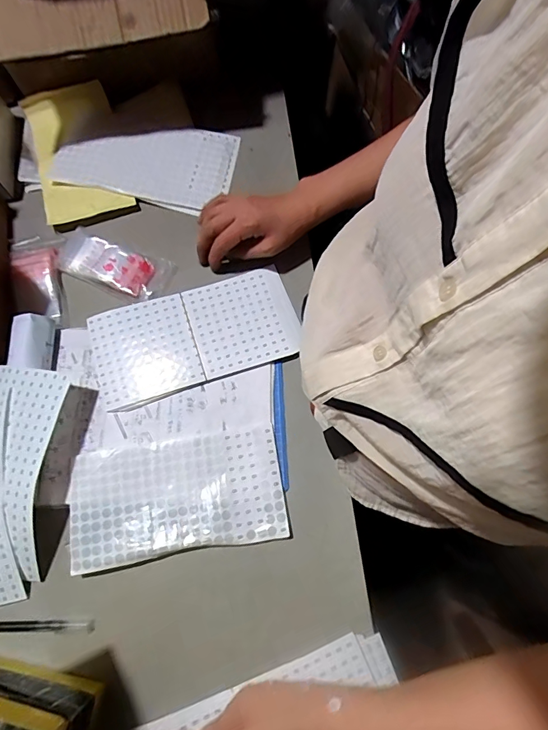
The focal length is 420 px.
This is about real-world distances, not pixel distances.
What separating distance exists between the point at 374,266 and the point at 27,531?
427 millimetres

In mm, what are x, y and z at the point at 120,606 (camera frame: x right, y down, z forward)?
(-162, 255, 442)

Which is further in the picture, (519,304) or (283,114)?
(283,114)

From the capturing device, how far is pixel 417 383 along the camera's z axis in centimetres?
27.5

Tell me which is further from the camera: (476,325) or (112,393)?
(112,393)

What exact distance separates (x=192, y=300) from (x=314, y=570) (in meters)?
0.345

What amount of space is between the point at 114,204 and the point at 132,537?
43.1 centimetres

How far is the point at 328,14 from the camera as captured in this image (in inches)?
28.80

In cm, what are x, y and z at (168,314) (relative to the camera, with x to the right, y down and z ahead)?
(-13.2, -6.3, 52.4)

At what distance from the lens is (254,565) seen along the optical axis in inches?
17.91

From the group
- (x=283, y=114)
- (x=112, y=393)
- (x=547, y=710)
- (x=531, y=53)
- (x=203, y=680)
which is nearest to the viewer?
(x=531, y=53)

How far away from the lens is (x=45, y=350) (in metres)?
0.494

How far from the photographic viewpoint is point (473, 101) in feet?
0.613

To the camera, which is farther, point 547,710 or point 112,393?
point 112,393

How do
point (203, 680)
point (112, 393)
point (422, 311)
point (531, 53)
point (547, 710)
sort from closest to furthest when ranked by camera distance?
point (531, 53) → point (422, 311) → point (547, 710) → point (203, 680) → point (112, 393)

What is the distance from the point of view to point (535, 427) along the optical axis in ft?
0.603

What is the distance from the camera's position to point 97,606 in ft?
1.442

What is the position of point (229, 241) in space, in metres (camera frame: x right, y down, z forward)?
(-0.054, -0.151, 0.508)

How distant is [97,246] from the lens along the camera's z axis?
547 mm

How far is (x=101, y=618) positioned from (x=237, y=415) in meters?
0.254

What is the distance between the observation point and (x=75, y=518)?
0.452m

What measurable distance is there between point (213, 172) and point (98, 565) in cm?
51.8

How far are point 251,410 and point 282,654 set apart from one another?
0.818 ft
